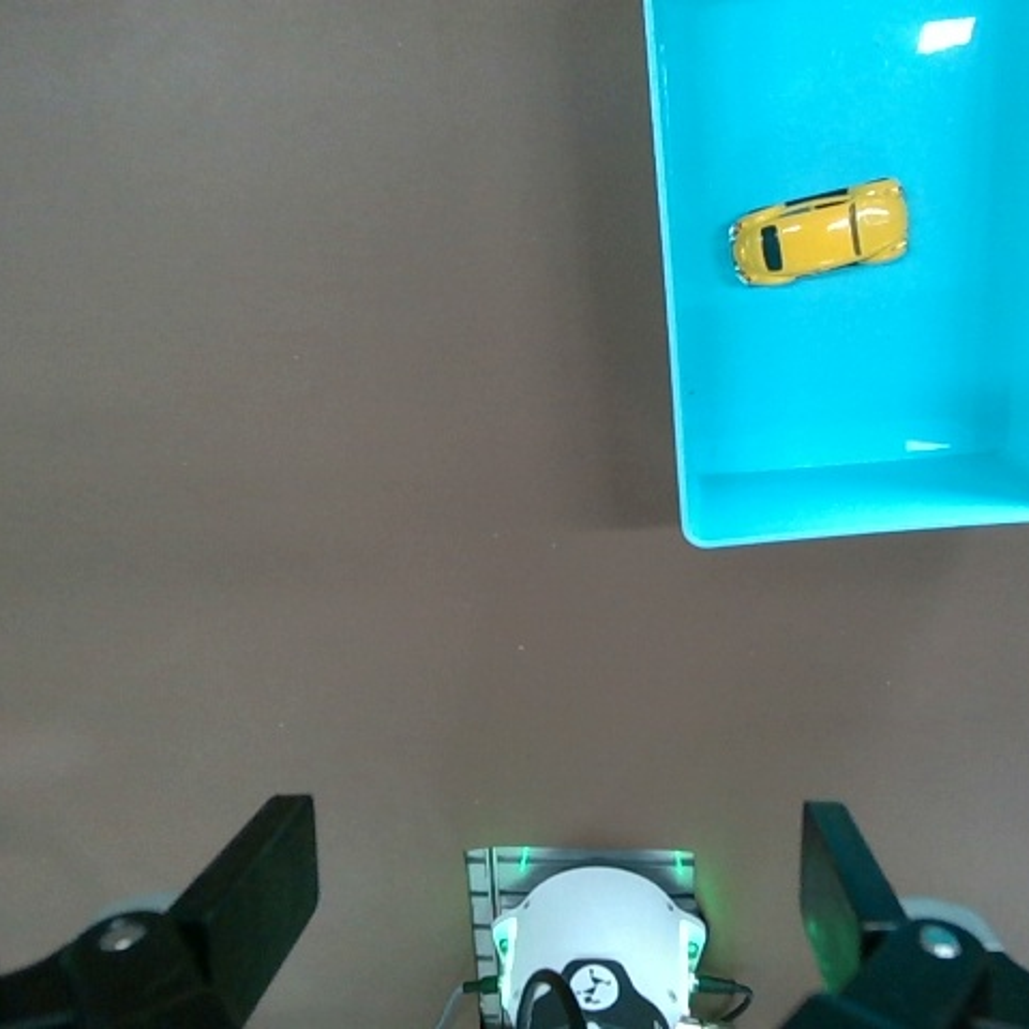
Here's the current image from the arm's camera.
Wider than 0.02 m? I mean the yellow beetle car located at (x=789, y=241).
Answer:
Yes
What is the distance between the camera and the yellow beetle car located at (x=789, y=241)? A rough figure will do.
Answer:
~0.49 m
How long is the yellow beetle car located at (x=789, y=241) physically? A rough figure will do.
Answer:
~0.10 m
